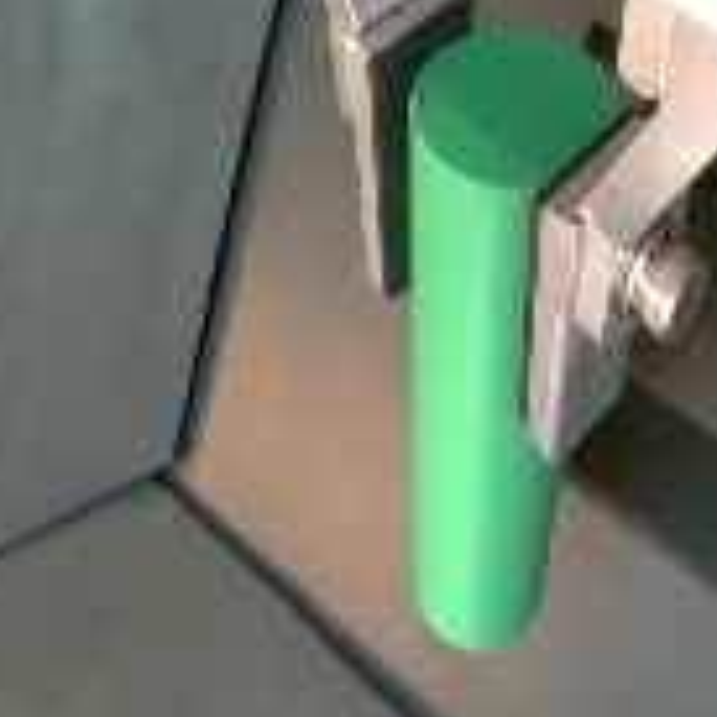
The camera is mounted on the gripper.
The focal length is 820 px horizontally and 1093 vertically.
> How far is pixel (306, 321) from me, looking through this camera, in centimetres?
38.5 centimetres
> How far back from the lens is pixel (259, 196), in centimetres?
39.7 centimetres
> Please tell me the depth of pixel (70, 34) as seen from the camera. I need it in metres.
0.372 metres
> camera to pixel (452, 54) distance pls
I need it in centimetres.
13.2 centimetres
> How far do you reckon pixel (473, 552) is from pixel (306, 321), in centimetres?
23.7 centimetres
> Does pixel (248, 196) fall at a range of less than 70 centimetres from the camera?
yes
